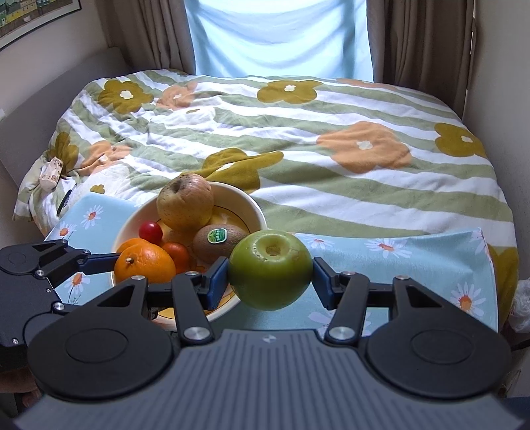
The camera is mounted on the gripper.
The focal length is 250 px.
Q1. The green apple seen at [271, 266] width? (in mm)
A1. Approximately 44 mm.

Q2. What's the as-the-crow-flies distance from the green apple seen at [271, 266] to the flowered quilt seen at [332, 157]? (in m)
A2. Around 0.571 m, point to point.

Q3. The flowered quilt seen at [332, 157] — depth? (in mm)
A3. I'd say 640 mm.

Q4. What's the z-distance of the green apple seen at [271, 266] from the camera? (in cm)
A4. It's 11.8 cm away.

